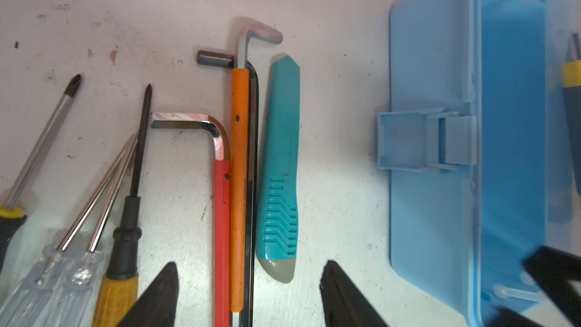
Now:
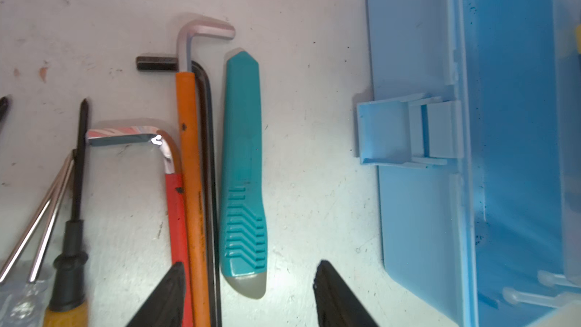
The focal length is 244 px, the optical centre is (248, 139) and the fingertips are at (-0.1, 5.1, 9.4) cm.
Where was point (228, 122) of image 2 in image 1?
[271, 119]
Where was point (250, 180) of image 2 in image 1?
[288, 172]
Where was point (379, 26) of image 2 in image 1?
[401, 47]
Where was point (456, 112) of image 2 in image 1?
[472, 125]
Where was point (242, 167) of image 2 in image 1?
[281, 160]
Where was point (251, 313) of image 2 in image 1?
[276, 297]
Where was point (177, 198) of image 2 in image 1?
[224, 183]
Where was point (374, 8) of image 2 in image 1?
[397, 31]
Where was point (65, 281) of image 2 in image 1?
[122, 252]
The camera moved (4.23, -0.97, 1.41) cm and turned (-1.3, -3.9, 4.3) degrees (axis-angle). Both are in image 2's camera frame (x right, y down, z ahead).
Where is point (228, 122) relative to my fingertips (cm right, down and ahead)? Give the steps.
Same point in image 1: (271, 119)
Lens distortion: small
With the camera's turn undone = (271, 119) rotated by (1.3, 3.9, -4.3) degrees = (286, 111)
Shift in x = 286 - 228 = 58 px
Pixels from centre = 286 - 248 = 38 px
Depth = (focal length · move right - pixels from centre · move ahead) / shift = (244 · 4.23 - 38 · 1.41) / 58 = (1032.12 - 53.58) / 58 = 978.54 / 58 = 16.9 cm
Right of the camera = (x - centre x) · depth / focal length = (228 - 248) · 16.9 / 244 = -1.4 cm
Down from the camera = (y - centre y) · depth / focal length = (122 - 139) · 16.9 / 244 = -1.2 cm
From the fingertips = (right, down, depth) - fingertips = (-1.4, -1.2, 16.9) - (-0.1, 5.1, 9.4) = (-1.3, -6.3, 7.5) cm
Between the fingers? no
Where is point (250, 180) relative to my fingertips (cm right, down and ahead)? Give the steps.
Same point in image 1: (288, 172)
Lens distortion: small
With the camera's turn undone = (288, 172) rotated by (1.3, 3.9, -4.3) degrees = (307, 163)
Shift in x = 307 - 250 = 57 px
Pixels from centre = 307 - 248 = 59 px
Depth = (focal length · move right - pixels from centre · move ahead) / shift = (244 · 4.23 - 59 · 1.41) / 57 = (1032.12 - 83.19) / 57 = 948.93 / 57 = 16.6 cm
Right of the camera ≈ 0.1 cm
Down from the camera ≈ 2.6 cm
From the fingertips = (right, down, depth) - fingertips = (0.1, 2.6, 16.6) - (-0.1, 5.1, 9.4) = (0.2, -2.5, 7.2) cm
Between the fingers? no
